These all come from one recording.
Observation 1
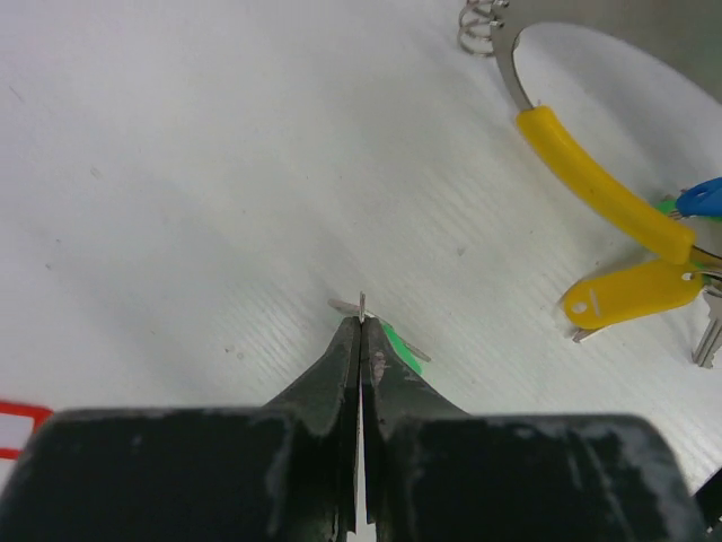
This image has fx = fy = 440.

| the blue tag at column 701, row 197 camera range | 15 centimeters |
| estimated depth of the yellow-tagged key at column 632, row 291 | 17 centimeters |
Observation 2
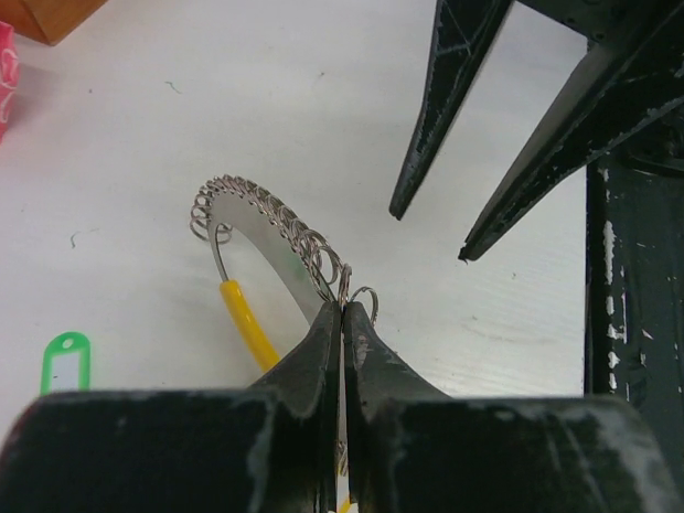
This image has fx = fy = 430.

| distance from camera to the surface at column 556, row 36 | 37 centimeters |
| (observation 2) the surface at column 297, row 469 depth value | 5 centimeters |
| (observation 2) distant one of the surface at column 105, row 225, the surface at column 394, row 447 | The surface at column 105, row 225 |
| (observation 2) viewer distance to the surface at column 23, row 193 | 27 centimeters |
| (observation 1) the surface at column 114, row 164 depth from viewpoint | 18 centimeters |
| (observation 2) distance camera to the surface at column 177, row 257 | 26 centimeters |
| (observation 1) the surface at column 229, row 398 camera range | 18 centimeters |
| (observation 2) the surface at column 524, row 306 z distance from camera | 25 centimeters |
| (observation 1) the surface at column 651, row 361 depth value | 19 centimeters |
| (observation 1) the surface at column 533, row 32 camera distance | 18 centimeters |
